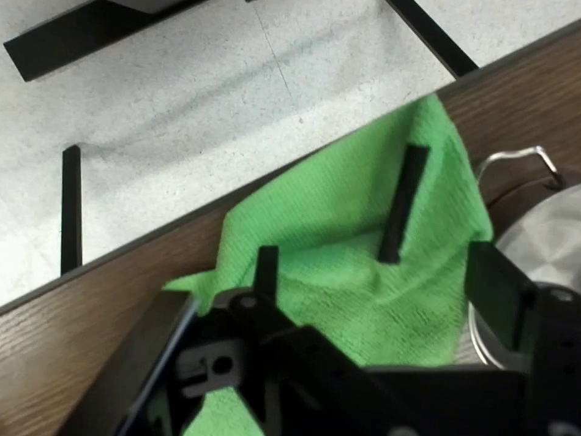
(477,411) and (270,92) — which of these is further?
(270,92)

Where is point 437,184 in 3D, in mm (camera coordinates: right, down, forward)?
(59, -14, 178)

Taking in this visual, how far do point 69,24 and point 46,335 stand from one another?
2.401 feet

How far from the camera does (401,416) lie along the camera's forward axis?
7.4 cm

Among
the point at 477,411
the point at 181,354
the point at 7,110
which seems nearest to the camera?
the point at 477,411

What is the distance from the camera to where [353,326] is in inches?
7.76

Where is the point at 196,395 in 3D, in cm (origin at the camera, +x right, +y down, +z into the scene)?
(-2.4, 4.6, 11.6)

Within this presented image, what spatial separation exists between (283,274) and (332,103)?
73.9cm

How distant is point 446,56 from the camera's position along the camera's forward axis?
0.487 m

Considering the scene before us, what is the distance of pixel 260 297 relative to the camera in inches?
5.01

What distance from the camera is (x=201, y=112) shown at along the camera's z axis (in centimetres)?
87.8

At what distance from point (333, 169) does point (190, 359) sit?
102 millimetres

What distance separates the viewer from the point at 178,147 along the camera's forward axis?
2.950 feet

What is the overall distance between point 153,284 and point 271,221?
0.204 ft

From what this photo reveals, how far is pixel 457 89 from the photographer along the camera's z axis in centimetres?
17.7

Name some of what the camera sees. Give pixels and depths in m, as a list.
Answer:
- black strip [403, 202]: 0.178 m

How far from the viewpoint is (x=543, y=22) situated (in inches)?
32.82

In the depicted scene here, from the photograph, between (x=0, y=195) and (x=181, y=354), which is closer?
(x=181, y=354)
